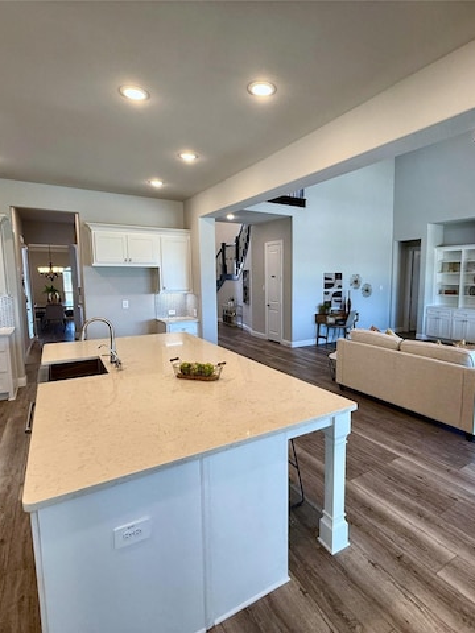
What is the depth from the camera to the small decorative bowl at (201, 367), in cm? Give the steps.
Edge pixels: (169, 361), (224, 366)
True size across the view ≈ 37.6 cm
Apparent size = √((224 - 169)² + (366 - 361)²) = 55 px
Focal length ≈ 350 px
Depth = focal length · true size / apparent size = 350 · 37.6 / 55 = 239.3 cm
